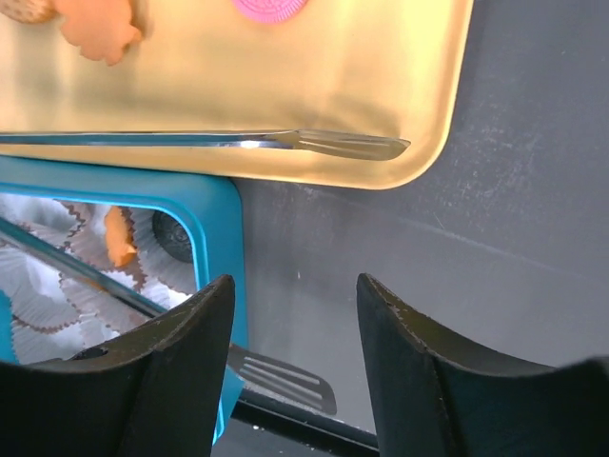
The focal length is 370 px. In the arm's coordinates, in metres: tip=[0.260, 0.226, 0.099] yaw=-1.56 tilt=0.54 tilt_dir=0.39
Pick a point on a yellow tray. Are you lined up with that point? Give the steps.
Yellow tray: at (368, 67)
Spot straight below the gripper: (327, 215)
Gap right in the picture ~ 0.020 m
Gap up in the picture ~ 0.083 m
Picture right, in the arm's axes = (cos(yaw), sin(yaw)) = (cos(-1.56), sin(-1.56)) = (0.011, -1.000)
Picture up, in the arm's axes = (-sin(yaw), cos(yaw)) = (1.000, 0.011)
Move = gap right * picture right + gap up * picture up = 0.020 * (0.011, -1.000) + 0.083 * (1.000, 0.011) = (0.083, -0.019) m
Target = tip + move = (0.260, 0.226) + (0.083, -0.019) = (0.343, 0.207) m
Length of the move = sqrt(0.083**2 + (-0.019)**2) = 0.085 m
Lined up (within 0.02 m)? 0.085 >= 0.02, so no
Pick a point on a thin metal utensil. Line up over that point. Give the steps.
Thin metal utensil: at (343, 145)
Spot straight below the gripper: (327, 215)
Gap right in the picture ~ 0.008 m
Gap up in the picture ~ 0.043 m
Picture right, in the arm's axes = (cos(yaw), sin(yaw)) = (cos(-1.56), sin(-1.56)) = (0.011, -1.000)
Picture up, in the arm's axes = (-sin(yaw), cos(yaw)) = (1.000, 0.011)
Move = gap right * picture right + gap up * picture up = 0.008 * (0.011, -1.000) + 0.043 * (1.000, 0.011) = (0.043, -0.008) m
Target = tip + move = (0.260, 0.226) + (0.043, -0.008) = (0.303, 0.218) m
Length of the move = sqrt(0.043**2 + (-0.008)**2) = 0.044 m
Lined up already (within 0.02 m)? 0.044 >= 0.02, so no
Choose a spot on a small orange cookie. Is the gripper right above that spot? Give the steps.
Small orange cookie: at (98, 26)
Spot straight below the gripper: (327, 215)
Gap right in the picture ~ -0.121 m
Gap up in the picture ~ 0.101 m
Picture right, in the arm's axes = (cos(yaw), sin(yaw)) = (cos(-1.56), sin(-1.56)) = (0.011, -1.000)
Picture up, in the arm's axes = (-sin(yaw), cos(yaw)) = (1.000, 0.011)
Move = gap right * picture right + gap up * picture up = -0.121 * (0.011, -1.000) + 0.101 * (1.000, 0.011) = (0.100, 0.122) m
Target = tip + move = (0.260, 0.226) + (0.100, 0.122) = (0.360, 0.348) m
Length of the move = sqrt(0.100**2 + 0.122**2) = 0.158 m
Lined up (within 0.02 m)? 0.158 >= 0.02, so no
